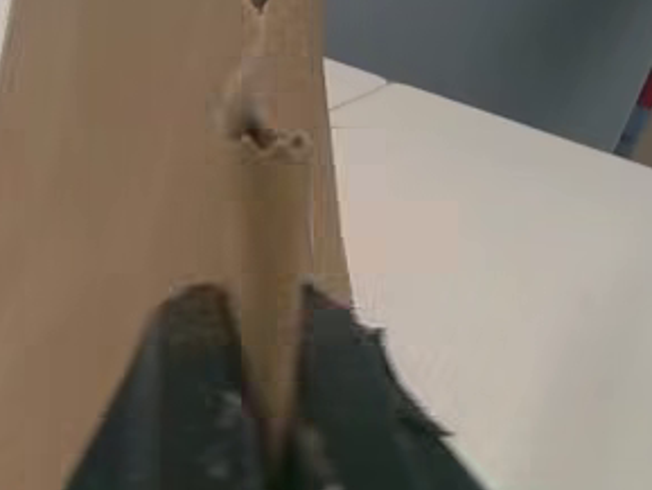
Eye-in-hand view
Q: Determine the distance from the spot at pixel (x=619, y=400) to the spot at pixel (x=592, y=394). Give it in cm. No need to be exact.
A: 1 cm
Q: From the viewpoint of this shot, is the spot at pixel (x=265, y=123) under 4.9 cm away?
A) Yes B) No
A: B)
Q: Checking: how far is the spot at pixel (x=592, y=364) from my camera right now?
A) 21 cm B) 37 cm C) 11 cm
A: B)
